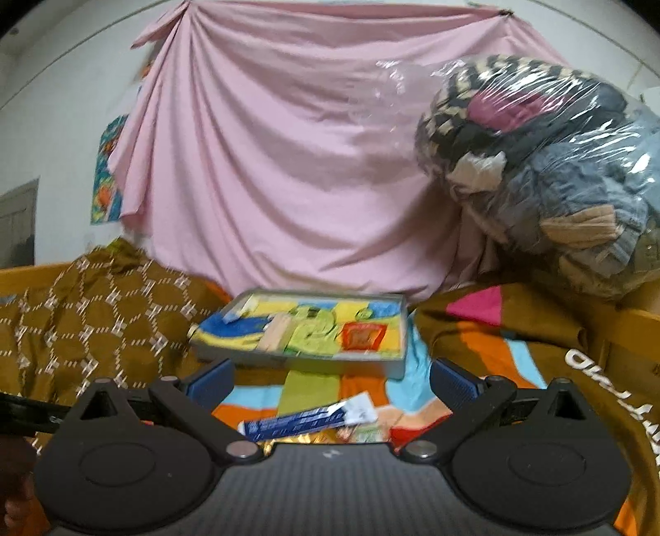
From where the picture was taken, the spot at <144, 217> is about 73.4 cm away.
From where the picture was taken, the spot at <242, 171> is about 67.3 cm away.
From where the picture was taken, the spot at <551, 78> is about 30.1 cm away.
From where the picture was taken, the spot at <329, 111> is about 65.8 cm away.
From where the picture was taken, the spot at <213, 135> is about 66.7 cm away.
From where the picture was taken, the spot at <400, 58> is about 59.9 cm away.
